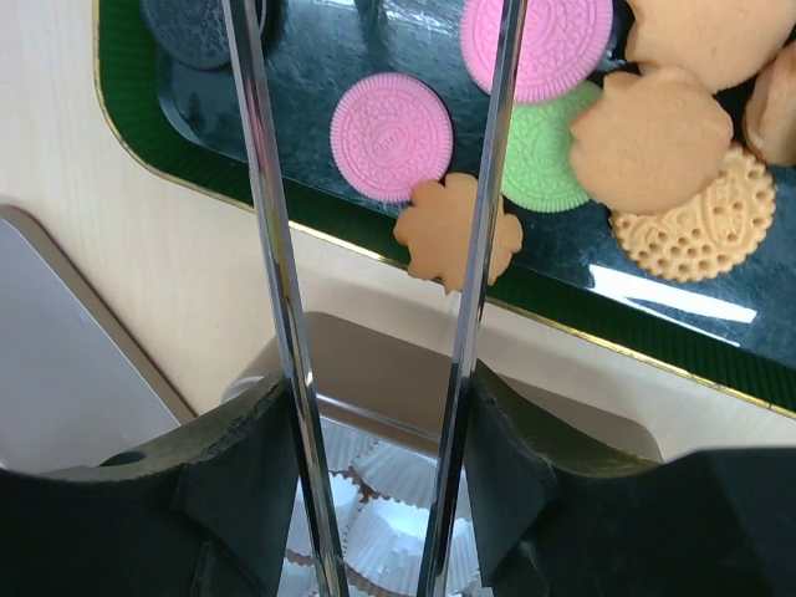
Input: Right or left: which way would the tray at (x=172, y=112) need to move to be horizontally centred in the frame?
(A) left (B) right
Output: B
Input: The orange shaped cookie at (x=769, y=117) stays put; if you carried the tray at (x=172, y=112) there, would you move it right or left across the image?
(A) right (B) left
Output: A
Input: From the camera's viewpoint, does the orange shaped cookie sit closer or farther than the tray at (x=172, y=112)?
(A) farther (B) closer
Output: B
